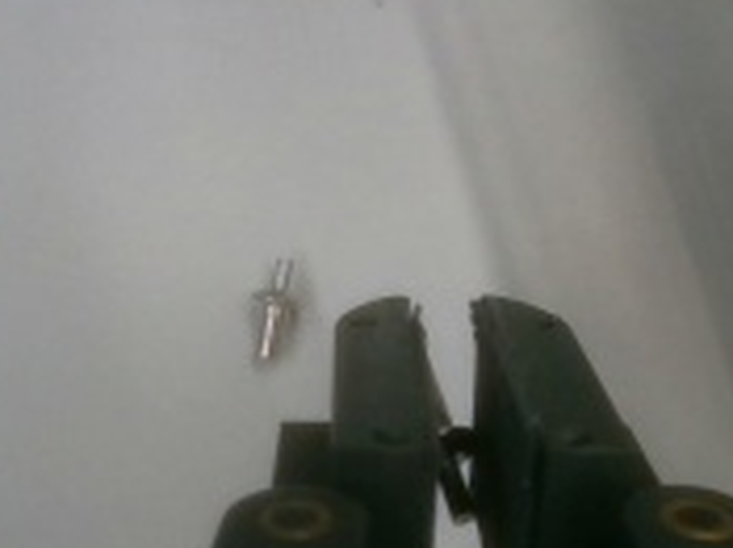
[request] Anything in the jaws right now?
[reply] No, nothing between the fingertips
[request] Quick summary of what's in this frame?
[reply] A small shiny metal part lies on a pale surface to the left of a dark two-jaw gripper, in a slightly blurry wrist-camera view.
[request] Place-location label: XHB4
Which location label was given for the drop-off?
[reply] XHB4
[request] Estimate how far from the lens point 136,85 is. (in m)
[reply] Point 136,85 has a depth from the camera of 0.168 metres.
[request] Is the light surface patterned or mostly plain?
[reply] Mostly plain
